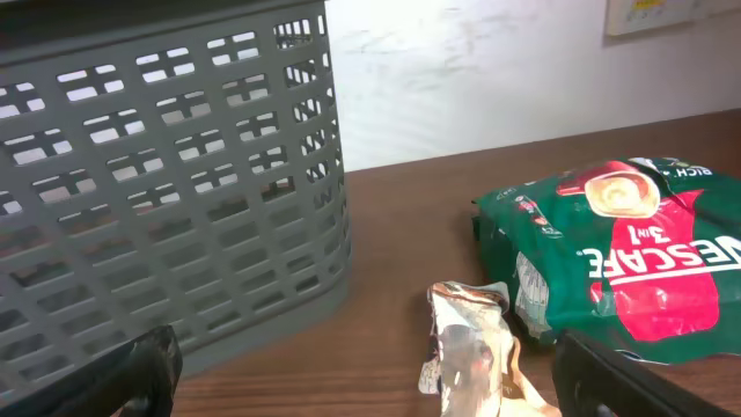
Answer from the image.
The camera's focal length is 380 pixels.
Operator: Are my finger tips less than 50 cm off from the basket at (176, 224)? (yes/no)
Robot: yes
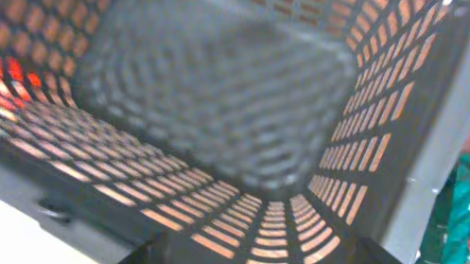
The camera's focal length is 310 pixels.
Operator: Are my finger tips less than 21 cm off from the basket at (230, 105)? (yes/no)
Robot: no
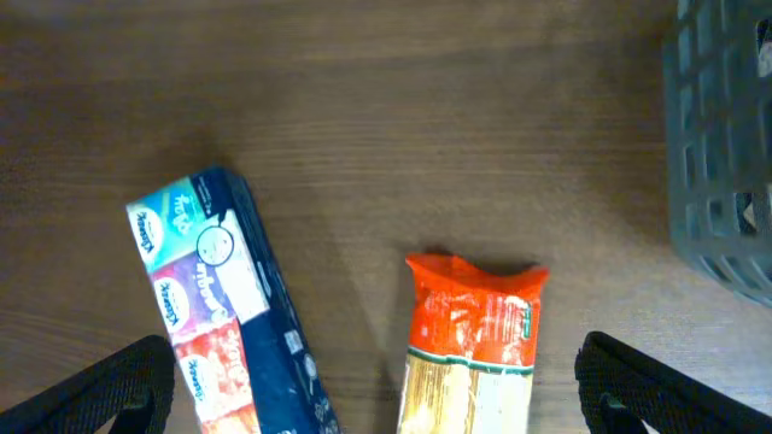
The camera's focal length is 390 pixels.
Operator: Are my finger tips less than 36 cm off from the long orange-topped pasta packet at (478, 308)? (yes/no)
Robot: yes
